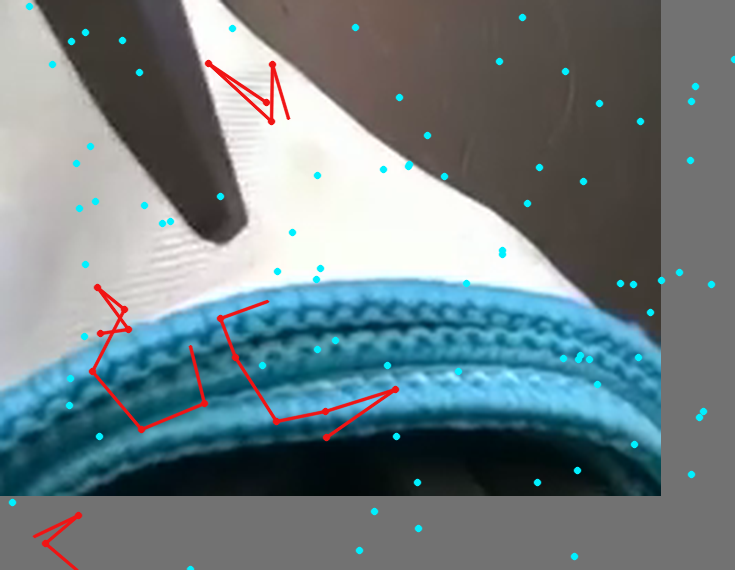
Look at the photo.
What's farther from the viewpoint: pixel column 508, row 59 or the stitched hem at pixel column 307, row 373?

Probably pixel column 508, row 59.

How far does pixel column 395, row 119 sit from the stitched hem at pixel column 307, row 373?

10.2 centimeters

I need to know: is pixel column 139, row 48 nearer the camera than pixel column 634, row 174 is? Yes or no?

Yes

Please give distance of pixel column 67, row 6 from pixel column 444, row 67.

That's roughly 9.9 centimeters.

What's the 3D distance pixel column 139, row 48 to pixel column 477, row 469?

My estimate is 5.6 centimeters.

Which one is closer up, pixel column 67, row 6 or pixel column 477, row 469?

Pixel column 477, row 469 is closest.

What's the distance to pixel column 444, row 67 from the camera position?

I'd estimate 17.7 centimeters.

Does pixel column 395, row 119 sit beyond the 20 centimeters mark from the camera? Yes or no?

No

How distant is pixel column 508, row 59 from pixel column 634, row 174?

Close to 3.7 centimeters.

